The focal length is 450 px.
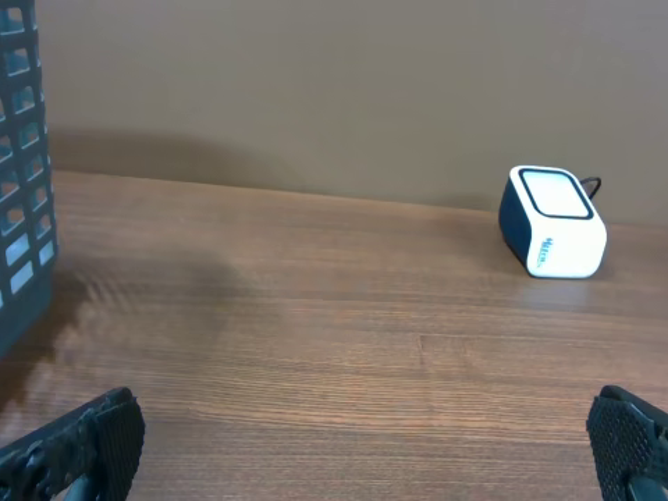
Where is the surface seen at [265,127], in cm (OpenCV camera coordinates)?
(-8.9, -16.1, 60.0)

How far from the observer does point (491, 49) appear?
535 millimetres

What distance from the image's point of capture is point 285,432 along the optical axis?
0.961ft

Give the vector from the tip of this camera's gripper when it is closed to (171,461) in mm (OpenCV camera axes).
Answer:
(-101, 90, 177)

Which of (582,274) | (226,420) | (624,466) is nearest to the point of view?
(624,466)

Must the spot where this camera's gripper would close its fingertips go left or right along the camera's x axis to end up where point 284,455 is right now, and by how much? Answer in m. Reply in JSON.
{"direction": "left", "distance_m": 0.036}

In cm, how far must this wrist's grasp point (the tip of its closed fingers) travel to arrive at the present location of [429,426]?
23.3

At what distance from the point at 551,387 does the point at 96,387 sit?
333 mm

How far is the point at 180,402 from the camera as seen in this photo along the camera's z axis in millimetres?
308

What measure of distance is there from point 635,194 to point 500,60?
0.29 m

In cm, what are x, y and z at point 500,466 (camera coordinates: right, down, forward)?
(10.6, 13.8, 27.9)

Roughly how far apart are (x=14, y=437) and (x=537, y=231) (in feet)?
1.51

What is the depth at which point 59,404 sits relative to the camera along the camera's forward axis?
302mm

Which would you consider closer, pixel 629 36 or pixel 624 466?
pixel 624 466

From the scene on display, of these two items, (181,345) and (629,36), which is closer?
(181,345)

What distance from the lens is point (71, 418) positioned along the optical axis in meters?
0.08

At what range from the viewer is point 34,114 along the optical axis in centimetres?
31.4

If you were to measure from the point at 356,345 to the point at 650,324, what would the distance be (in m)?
0.30

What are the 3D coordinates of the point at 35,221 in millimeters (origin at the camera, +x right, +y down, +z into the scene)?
(-212, -20, 336)

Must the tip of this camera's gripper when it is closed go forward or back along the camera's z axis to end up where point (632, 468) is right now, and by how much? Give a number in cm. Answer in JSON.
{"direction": "back", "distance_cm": 1.7}

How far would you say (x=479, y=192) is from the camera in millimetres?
632

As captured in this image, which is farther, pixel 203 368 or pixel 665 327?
pixel 665 327

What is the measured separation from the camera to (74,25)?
1.795ft

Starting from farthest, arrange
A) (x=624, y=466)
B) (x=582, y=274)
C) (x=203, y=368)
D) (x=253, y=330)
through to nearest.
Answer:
(x=582, y=274) → (x=253, y=330) → (x=203, y=368) → (x=624, y=466)

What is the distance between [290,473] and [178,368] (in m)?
0.12

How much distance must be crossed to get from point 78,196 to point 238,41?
26.8 cm

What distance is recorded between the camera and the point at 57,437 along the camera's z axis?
0.07 meters
